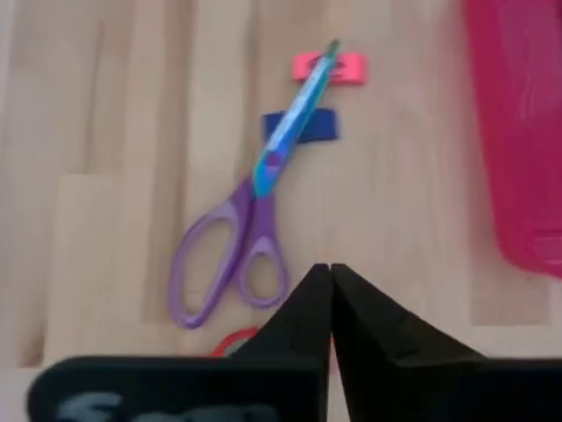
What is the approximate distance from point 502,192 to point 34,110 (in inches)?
12.89

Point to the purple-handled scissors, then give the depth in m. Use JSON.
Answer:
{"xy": [232, 251], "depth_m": 0.250}

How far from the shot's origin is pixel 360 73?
0.254m

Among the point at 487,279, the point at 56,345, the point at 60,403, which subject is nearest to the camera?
the point at 60,403

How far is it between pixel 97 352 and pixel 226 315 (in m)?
0.090

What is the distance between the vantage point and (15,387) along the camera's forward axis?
256 mm

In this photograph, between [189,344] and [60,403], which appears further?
[189,344]

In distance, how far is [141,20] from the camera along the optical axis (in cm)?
28.1

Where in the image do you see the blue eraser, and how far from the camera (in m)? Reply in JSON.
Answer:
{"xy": [321, 126], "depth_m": 0.252}

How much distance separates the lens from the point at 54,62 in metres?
0.284

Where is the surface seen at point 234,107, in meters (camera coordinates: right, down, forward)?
(-0.032, -0.072, 0.265)

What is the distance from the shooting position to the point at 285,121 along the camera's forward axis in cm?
24.9

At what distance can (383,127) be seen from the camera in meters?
0.254

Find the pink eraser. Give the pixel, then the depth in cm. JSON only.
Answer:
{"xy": [351, 69], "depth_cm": 25.4}

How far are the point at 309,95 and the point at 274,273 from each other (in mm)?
119

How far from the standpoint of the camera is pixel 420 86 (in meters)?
0.255

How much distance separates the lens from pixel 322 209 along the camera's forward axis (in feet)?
0.823

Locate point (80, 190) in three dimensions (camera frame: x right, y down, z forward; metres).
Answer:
(-0.141, -0.014, 0.269)

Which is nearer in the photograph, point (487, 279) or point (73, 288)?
point (487, 279)

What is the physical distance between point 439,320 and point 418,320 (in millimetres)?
187
